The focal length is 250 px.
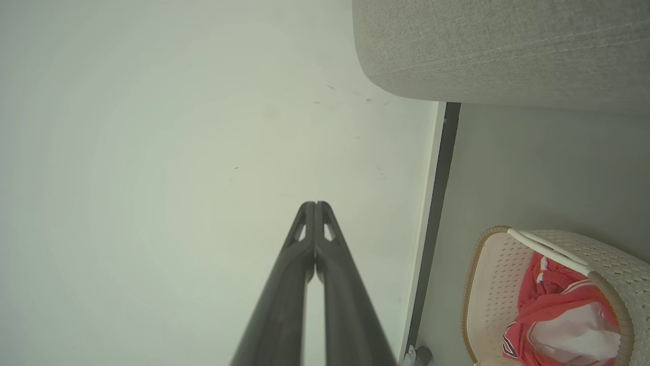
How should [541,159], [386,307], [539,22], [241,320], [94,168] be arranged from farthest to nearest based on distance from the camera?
[386,307] → [241,320] → [94,168] → [541,159] → [539,22]

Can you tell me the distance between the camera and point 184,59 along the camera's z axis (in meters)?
0.56

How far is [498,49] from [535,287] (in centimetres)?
49.3

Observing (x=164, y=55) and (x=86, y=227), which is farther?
(x=86, y=227)

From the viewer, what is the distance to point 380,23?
302mm

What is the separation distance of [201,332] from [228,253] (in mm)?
333

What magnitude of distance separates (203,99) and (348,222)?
0.53 meters

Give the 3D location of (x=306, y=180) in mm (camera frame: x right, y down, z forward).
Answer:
(-53, -51, 718)

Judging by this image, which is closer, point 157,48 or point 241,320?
point 157,48

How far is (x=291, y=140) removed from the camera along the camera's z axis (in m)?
0.67

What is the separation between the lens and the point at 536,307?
0.37 m

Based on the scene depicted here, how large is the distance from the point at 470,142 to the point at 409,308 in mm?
696

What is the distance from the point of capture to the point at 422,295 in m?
0.98

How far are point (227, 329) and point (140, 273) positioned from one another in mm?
340

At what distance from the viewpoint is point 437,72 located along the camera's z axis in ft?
0.83

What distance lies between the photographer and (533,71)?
0.16 meters

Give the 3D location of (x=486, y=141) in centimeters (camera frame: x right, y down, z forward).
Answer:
(42.3, -14.7, 64.4)

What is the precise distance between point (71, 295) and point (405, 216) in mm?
1053

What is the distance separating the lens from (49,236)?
0.63 metres

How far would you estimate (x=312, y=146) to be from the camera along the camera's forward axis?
0.69m

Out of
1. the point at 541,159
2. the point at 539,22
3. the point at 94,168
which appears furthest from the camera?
the point at 94,168

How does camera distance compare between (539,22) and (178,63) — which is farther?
(178,63)

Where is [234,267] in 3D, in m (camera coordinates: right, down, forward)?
(-0.282, 0.215, 0.771)
